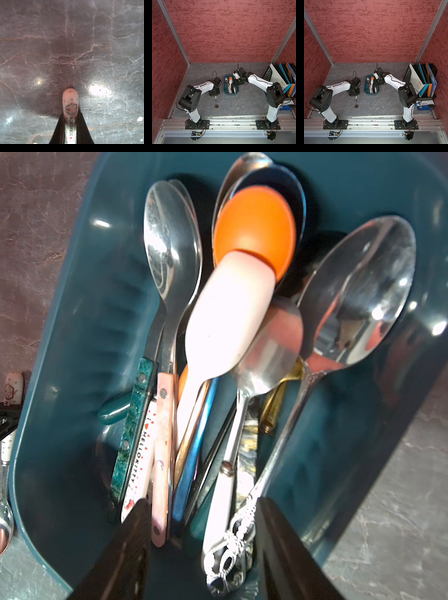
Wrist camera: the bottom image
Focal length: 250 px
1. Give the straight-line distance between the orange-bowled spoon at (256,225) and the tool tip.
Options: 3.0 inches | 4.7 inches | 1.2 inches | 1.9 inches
4.7 inches
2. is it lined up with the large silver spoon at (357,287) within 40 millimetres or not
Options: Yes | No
No
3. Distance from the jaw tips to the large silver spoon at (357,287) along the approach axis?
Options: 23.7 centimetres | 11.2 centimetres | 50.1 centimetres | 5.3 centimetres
5.3 centimetres
